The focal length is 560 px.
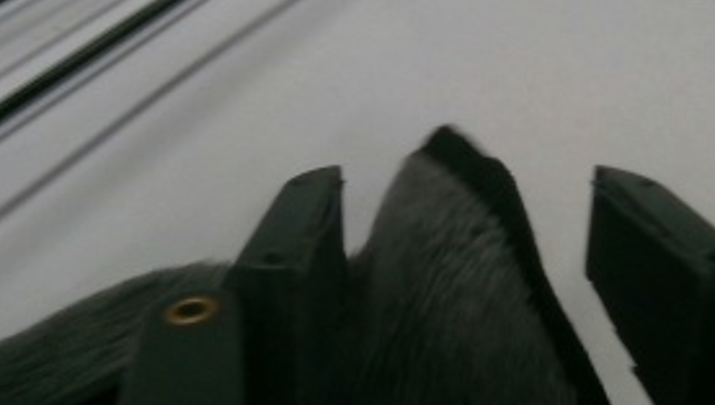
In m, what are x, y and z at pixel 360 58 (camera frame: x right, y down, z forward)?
(0.001, -0.047, 0.181)

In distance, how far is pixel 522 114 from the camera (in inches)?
6.84

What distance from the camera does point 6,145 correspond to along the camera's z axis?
164 millimetres

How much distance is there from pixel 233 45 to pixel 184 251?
70 mm

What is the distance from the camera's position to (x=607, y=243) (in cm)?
9.0

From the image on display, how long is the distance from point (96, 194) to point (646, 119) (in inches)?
6.59

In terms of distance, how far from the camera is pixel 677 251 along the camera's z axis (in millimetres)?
72

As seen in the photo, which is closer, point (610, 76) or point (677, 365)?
point (677, 365)

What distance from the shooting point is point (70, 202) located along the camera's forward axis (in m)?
0.157

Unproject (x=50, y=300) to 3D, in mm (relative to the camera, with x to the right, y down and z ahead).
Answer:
(-75, 24, 146)

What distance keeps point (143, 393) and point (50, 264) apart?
4.27 inches

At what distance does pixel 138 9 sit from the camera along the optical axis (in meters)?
0.186

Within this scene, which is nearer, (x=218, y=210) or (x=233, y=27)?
(x=218, y=210)

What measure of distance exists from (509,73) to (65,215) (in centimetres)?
13.8

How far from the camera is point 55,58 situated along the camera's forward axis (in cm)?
17.7

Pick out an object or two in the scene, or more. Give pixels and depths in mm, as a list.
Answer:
- rack [16,34]: 180 mm

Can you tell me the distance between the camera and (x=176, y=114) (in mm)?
170

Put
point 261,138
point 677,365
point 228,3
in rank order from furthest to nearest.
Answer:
point 228,3
point 261,138
point 677,365
